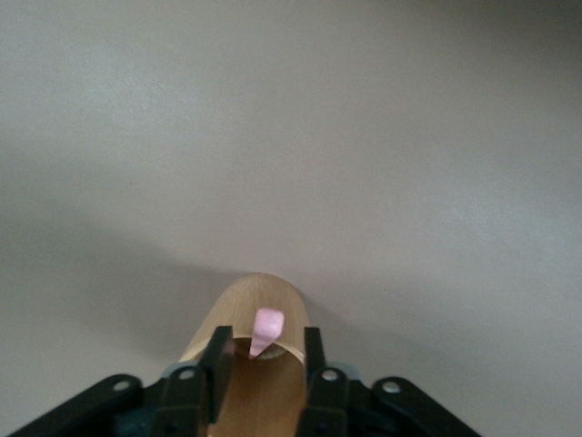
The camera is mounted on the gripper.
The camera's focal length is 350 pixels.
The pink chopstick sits 18 centimetres from the camera.
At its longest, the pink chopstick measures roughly 2 centimetres.
